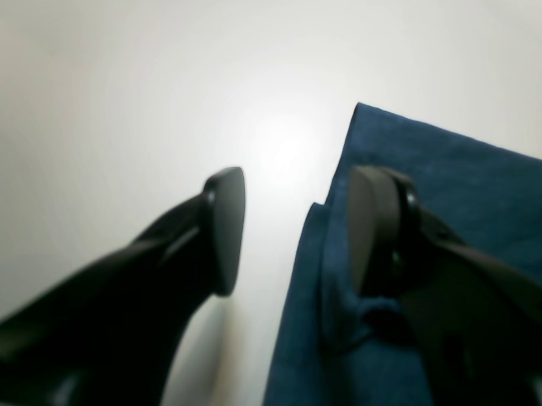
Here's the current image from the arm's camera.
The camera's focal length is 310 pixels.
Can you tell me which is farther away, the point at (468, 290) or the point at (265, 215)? The point at (265, 215)
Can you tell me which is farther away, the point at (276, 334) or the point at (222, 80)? The point at (222, 80)
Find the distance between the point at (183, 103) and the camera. 0.212 m
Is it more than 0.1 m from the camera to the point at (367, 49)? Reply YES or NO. YES
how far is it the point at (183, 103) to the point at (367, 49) 0.140 m
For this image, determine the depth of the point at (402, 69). 0.217 m
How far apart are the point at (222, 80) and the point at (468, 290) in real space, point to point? 0.202 m
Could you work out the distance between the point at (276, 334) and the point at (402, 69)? 0.199 m
